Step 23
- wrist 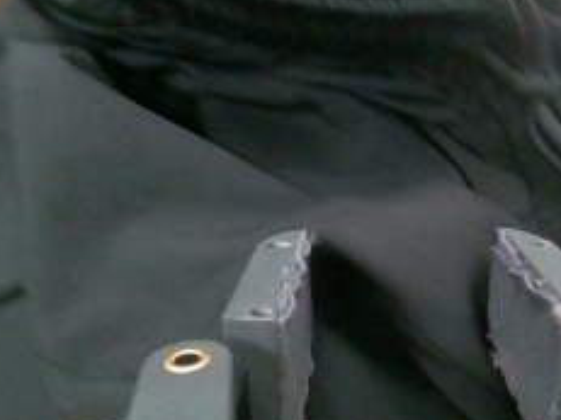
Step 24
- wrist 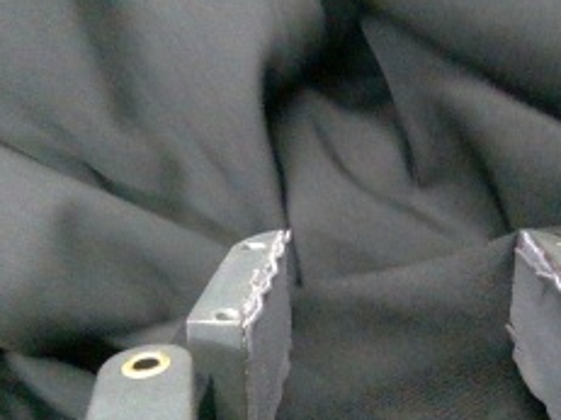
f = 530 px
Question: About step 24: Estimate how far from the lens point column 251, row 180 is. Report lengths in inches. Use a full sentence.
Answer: Point column 251, row 180 lies at roughly 5.2 in from the camera.

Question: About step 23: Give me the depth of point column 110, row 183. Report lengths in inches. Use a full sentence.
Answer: The camera sees point column 110, row 183 at a depth of 7.5 in.

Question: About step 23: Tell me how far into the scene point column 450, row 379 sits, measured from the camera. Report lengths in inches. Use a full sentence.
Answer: The estimated depth of point column 450, row 379 from the camera is 5.0 in.

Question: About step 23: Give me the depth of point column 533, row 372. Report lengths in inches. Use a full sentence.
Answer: Point column 533, row 372 is at a depth of 3.2 in.

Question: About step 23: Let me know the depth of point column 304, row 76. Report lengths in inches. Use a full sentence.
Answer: Looking through the camera, point column 304, row 76 is about 7.8 in away.

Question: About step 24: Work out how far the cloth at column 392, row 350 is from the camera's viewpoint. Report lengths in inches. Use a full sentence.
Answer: The camera sees the cloth at column 392, row 350 at a depth of 4.0 in.

